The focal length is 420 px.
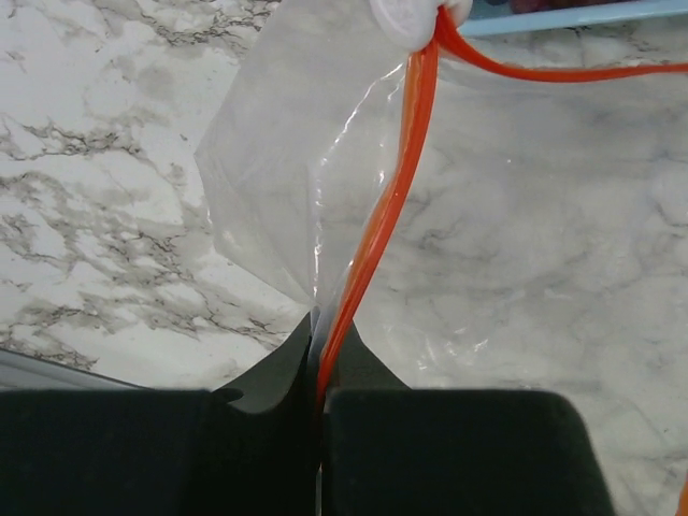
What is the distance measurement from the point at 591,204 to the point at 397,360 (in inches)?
6.67

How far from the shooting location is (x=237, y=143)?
284mm

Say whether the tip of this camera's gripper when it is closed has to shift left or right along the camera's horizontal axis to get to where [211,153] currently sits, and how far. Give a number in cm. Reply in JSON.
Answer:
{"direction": "left", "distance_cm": 8.8}

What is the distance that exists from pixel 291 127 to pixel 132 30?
0.12 m

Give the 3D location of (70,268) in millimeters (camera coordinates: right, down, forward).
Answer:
(-241, 4, 363)

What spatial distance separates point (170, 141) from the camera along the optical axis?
11.66 inches

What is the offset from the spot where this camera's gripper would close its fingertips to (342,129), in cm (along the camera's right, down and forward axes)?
(0.4, -10.3, 11.6)

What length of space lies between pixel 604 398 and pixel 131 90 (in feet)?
1.29

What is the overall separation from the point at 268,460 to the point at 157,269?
1.064 ft

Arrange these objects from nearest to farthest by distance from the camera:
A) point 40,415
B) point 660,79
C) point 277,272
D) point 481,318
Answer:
1. point 40,415
2. point 660,79
3. point 481,318
4. point 277,272

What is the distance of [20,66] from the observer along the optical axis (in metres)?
0.30

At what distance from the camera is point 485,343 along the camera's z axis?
299mm

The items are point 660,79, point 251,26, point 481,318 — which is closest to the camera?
point 660,79

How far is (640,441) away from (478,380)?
0.397 feet

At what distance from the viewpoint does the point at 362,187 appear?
0.907 ft

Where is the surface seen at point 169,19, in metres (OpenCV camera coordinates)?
(-0.113, -0.155, 0.265)

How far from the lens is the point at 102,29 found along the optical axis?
0.28 metres

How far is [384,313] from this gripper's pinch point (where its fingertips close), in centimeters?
16.4

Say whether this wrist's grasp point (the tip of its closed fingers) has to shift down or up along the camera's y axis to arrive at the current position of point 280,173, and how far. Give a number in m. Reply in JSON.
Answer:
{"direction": "up", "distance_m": 0.079}

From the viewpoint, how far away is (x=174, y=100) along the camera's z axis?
0.932 ft

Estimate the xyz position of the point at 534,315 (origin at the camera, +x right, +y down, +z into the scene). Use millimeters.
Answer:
(126, 35, 283)

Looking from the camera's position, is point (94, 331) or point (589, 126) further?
point (94, 331)

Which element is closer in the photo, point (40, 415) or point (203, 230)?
point (40, 415)

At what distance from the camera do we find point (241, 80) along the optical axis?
0.27 metres

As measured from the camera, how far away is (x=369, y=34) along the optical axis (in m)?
0.24

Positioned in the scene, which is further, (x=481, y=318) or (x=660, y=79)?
(x=481, y=318)

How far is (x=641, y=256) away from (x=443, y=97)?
154mm
